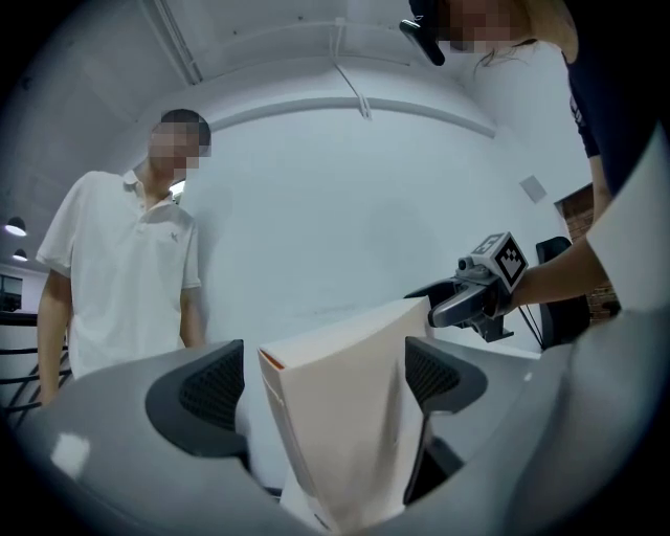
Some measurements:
<question>From this vantage point, how far off is the point at <396, 258>?
a: 55.2 centimeters
b: 30.9 centimeters</question>
<answer>a</answer>
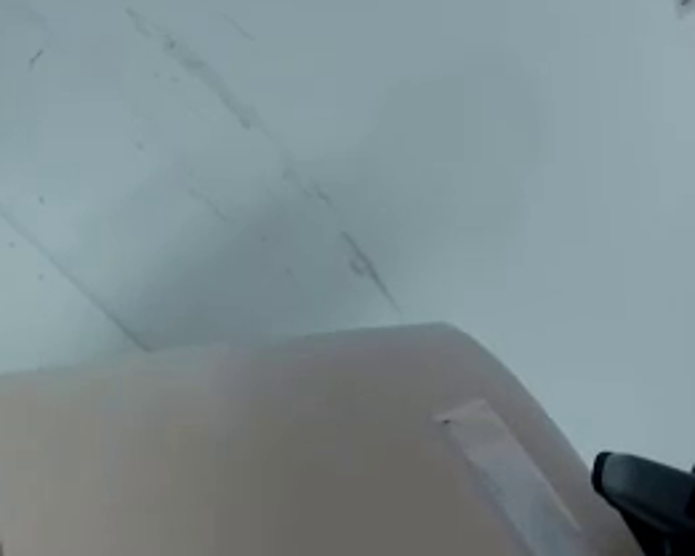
<question>From this vantage point, how far off is the point at <169, 240>?
a: 46.8 centimeters
b: 24.8 centimeters</question>
<answer>a</answer>
